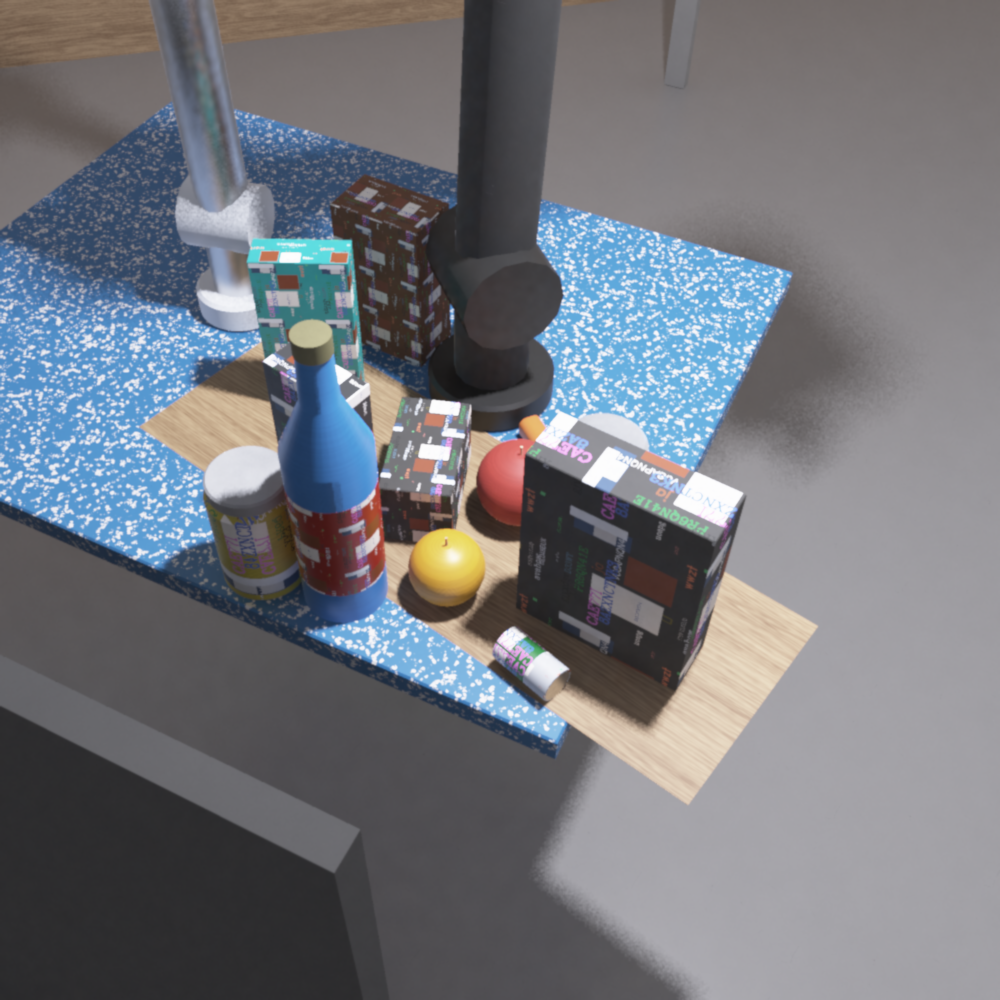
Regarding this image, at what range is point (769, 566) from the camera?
2.000 metres

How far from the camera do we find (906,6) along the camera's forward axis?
3.468 metres

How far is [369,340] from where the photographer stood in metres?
1.215

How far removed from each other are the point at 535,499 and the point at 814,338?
1714 millimetres

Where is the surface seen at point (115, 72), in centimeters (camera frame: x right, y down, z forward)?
(-107.6, -119.6, 309.9)

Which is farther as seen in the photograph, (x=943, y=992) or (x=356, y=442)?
(x=943, y=992)

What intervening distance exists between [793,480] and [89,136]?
2.012 meters

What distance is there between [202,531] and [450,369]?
0.301m

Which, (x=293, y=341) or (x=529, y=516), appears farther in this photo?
(x=529, y=516)

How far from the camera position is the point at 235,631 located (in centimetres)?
188.4

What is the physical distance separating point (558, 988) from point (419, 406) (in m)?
0.896

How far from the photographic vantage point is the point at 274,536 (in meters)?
0.932

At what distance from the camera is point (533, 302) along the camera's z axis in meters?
1.038

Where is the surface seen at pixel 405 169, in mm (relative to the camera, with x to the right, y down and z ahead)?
(-124, -434, 1453)

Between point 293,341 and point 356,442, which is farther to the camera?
point 356,442

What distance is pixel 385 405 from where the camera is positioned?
45.76 inches

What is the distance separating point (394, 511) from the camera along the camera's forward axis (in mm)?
1013

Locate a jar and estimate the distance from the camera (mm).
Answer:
(251,523), 910 mm
